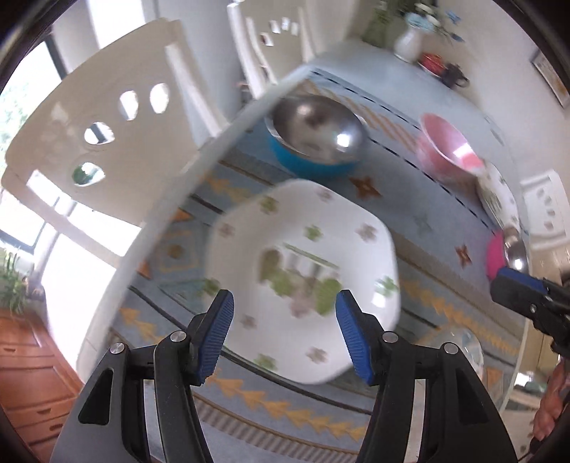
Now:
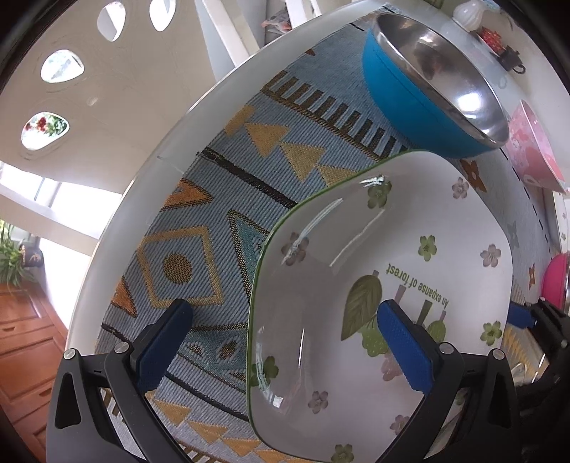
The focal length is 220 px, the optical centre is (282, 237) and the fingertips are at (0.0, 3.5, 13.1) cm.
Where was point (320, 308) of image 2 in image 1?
[245, 265]
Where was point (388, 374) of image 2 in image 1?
[295, 311]
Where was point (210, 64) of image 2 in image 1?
[191, 136]
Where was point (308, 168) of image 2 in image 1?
[240, 199]
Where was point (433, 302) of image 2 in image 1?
[322, 265]
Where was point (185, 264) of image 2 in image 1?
[180, 249]
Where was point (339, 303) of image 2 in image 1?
[254, 263]
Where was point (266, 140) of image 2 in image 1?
[219, 187]
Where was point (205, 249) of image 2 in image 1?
[191, 241]
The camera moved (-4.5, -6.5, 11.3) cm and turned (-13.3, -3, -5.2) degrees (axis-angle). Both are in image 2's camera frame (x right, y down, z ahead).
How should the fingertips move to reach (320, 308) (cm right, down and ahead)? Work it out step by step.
Same point in image 1: (245, 265)
Lens distortion: small
Without the rotation = (245, 265) rotated by (13.3, 3, 5.2) degrees = (257, 211)
Disparity in y = 211 - 308 = -97 px
Pixels from centre = 211 - 237 = -26 px
Depth = (focal length * move down - pixels from centre * move ahead) / disparity = (220 * (-6.5) - (-26) * 11.3) / (-97) = (-1430 - (-293.8)) / (-97) = -1136.2 / (-97) = 11.7 cm
Right of the camera ~ 2.1 cm
Down from the camera ~ 4.0 cm
Offset = (right, down, depth) - fingertips = (2.1, 4.0, 11.7) - (0.0, 3.5, 13.1) = (2.1, 0.5, -1.4) cm
Between the fingers? maybe
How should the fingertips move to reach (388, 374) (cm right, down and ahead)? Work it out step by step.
Same point in image 1: (295, 311)
Lens distortion: too large to triangulate
Depth ~ 11.5 cm
Right of the camera ~ 7.1 cm
Down from the camera ~ 9.2 cm
Offset = (right, down, depth) - fingertips = (7.1, 9.2, 11.5) - (0.0, 3.5, 13.1) = (7.1, 5.7, -1.6) cm
Between the fingers? no
